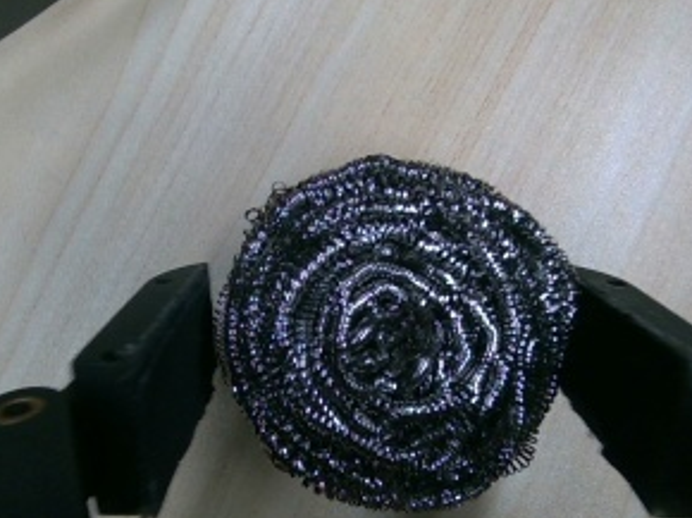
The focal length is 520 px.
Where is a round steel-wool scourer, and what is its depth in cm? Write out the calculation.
Location: (397, 304)
Edge pixels: (337, 498), (446, 169)
Apparent span = sqrt((446 - 337)^2 + (498 - 169)^2) = 347 px
Real span ≈ 5.5 cm
Depth = focal length * real span / apparent span = 520 * 5.5 / 347 = 8.2 cm
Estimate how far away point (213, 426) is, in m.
0.113
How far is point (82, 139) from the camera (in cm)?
11.7
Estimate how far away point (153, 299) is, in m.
0.081
